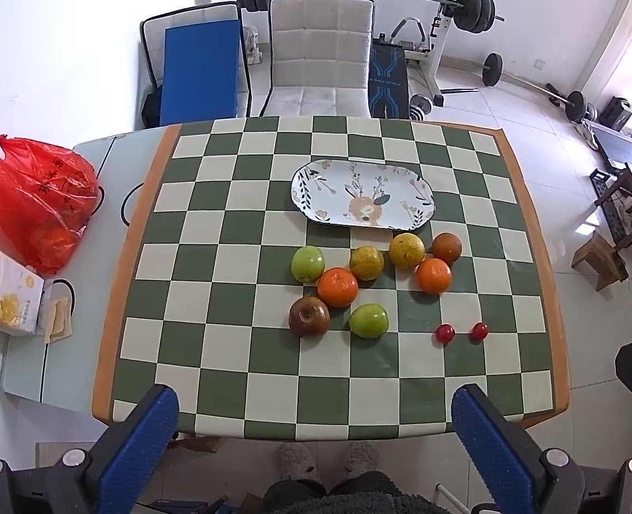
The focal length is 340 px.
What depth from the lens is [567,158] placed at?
180.5 centimetres

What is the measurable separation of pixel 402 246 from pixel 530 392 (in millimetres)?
354

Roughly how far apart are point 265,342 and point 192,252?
217 mm

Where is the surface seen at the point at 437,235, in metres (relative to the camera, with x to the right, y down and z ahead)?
(0.230, -0.044, 0.603)

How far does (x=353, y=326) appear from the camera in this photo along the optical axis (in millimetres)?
492

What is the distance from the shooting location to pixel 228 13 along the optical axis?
96.6 cm

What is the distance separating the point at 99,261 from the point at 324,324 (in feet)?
1.530

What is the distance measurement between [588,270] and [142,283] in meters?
2.013

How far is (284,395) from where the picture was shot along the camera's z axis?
1.544ft

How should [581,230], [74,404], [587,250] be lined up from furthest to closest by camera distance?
[581,230] → [587,250] → [74,404]

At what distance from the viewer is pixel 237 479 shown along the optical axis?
0.956 meters

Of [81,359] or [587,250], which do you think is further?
[587,250]

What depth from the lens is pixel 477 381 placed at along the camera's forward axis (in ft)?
1.573

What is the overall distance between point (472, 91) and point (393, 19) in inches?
30.01

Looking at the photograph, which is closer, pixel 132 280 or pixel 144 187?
pixel 132 280

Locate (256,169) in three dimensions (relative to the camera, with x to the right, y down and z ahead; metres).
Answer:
(-0.122, -0.182, 0.667)

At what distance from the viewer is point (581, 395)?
1.093 meters

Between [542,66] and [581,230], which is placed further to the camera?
[542,66]

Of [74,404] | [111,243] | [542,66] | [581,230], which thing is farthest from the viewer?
[542,66]

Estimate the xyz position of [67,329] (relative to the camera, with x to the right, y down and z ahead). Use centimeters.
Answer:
(-47.7, 12.7, 49.8)

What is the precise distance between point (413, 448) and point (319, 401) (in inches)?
31.29

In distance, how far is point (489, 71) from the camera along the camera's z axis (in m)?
2.000

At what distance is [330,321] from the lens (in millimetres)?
525
